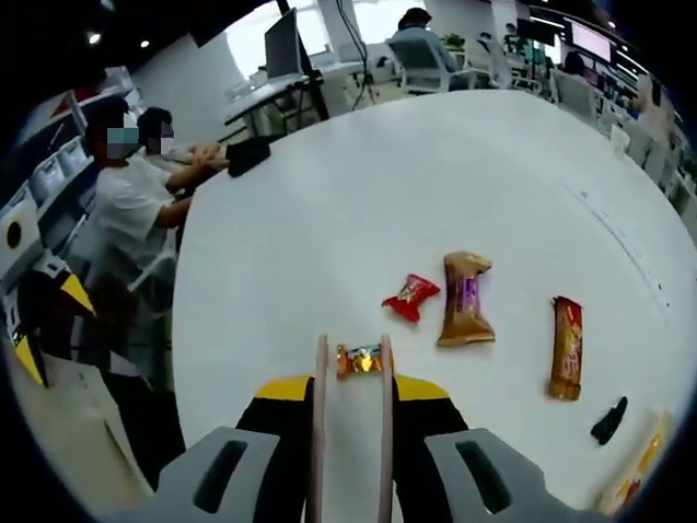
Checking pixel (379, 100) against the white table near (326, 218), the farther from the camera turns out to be pixel (379, 100).
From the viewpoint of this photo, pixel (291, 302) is 206 millimeters away.
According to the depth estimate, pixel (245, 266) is 248 millimeters from the camera.
